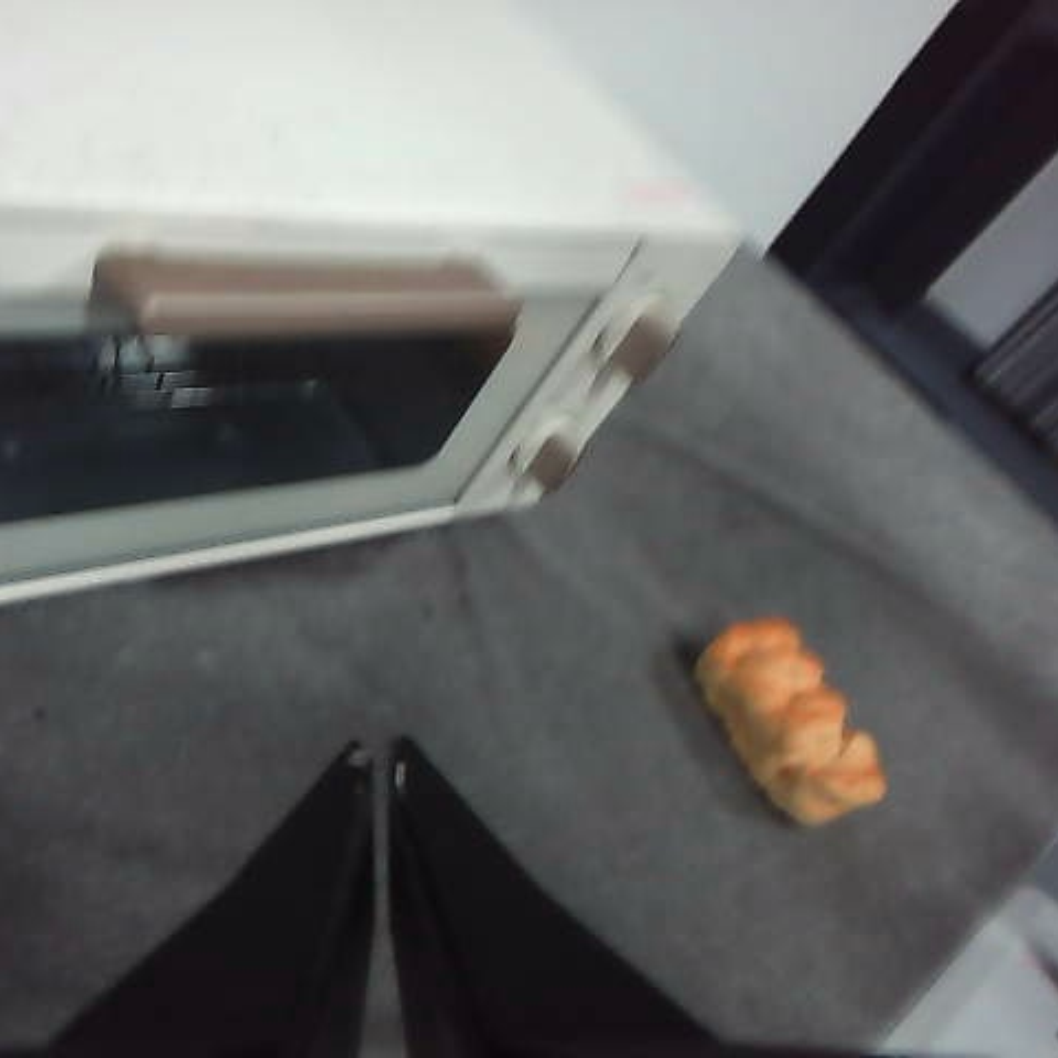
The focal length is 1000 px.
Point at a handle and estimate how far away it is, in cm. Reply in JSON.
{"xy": [177, 296], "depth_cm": 25.3}
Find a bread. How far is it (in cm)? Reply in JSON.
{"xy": [774, 704], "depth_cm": 48.7}
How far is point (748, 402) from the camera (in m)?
0.76
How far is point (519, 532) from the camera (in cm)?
55.4
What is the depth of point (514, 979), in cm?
7.2
